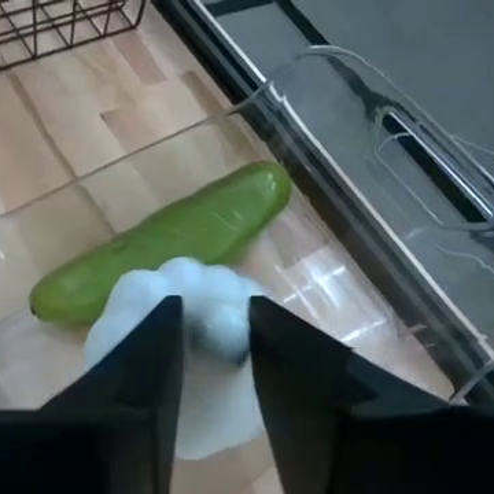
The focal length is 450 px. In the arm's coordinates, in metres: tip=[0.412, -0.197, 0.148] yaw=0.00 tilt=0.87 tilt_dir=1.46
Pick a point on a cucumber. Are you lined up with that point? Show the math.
Cucumber: pixel (205, 228)
Where the gripper would land if lowered vertically: (226, 321)
Offset right in the image: about 0.014 m (as if seen from straight overhead; perspective puts the point's pixel left of the landing spot)
Offset up in the image: about 0.087 m
Image right, in the arm's axes = (cos(yaw), sin(yaw)) = (cos(0.00), sin(0.00)) = (1.000, 0.000)
Image up, in the arm's axes = (-sin(yaw), cos(yaw)) = (0.000, 1.000)
Move = offset right * image right + offset up * image up = 0.014 * (1.000, 0.000) + 0.087 * (0.000, 1.000) = (0.014, 0.087) m
Target = tip + move = (0.412, -0.197) + (0.014, 0.087) = (0.426, -0.110) m
Distance to move = sqrt(0.014^2 + 0.087^2) = 0.088 m
Lined up (within 0.02 m)? 0.088 >= 0.02, so no
